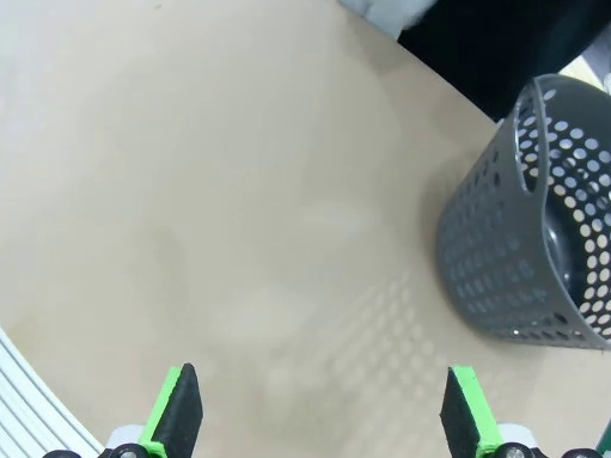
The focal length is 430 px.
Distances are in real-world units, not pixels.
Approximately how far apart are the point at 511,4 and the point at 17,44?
2.133ft

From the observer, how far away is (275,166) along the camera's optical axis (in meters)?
0.469

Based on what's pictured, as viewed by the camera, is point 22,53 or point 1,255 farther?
point 22,53

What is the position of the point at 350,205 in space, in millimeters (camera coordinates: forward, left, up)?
(467, -49, 26)

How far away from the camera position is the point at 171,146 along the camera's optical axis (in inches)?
18.10

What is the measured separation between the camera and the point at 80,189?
430 mm

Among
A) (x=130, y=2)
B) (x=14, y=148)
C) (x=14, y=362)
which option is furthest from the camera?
(x=130, y=2)

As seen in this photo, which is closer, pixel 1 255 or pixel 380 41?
pixel 1 255

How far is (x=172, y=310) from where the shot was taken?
407 millimetres

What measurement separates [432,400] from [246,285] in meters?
0.227

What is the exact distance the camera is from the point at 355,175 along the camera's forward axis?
47.9 centimetres

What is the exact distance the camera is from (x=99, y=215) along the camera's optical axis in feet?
1.394

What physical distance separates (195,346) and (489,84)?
489 mm

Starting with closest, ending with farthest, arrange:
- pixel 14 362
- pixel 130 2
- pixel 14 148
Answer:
pixel 14 362
pixel 14 148
pixel 130 2

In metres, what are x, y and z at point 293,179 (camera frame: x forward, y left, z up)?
(0.467, 0.013, 0.053)

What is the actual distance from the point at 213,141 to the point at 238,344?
221mm

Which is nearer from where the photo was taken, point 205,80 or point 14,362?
point 14,362

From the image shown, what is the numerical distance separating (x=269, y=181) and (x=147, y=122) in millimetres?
159

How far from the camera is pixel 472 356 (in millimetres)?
434

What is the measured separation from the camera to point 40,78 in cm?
46.6

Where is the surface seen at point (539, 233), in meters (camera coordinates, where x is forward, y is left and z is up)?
(0.253, -0.152, -0.001)

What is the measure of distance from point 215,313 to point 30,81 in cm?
39.1

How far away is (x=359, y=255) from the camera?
1.479 ft
